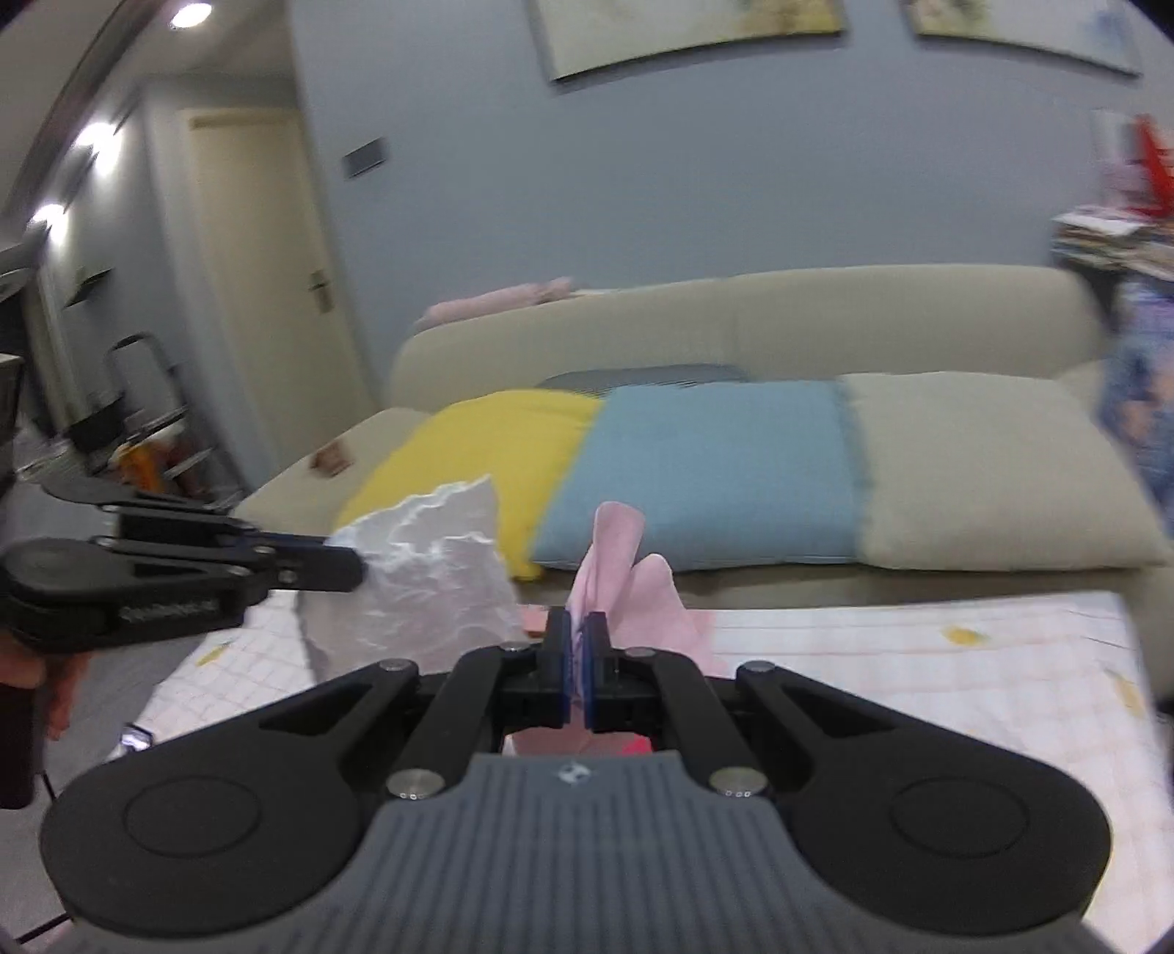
[request] Let me know whether the blue pillow @ 739,475 exceeds 30 in in width. Format: JSON
[reply] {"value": false}
[request] Quick one: depth of the blue pillow @ 739,475 (inches)? Format: JSON
[reply] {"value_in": 26}
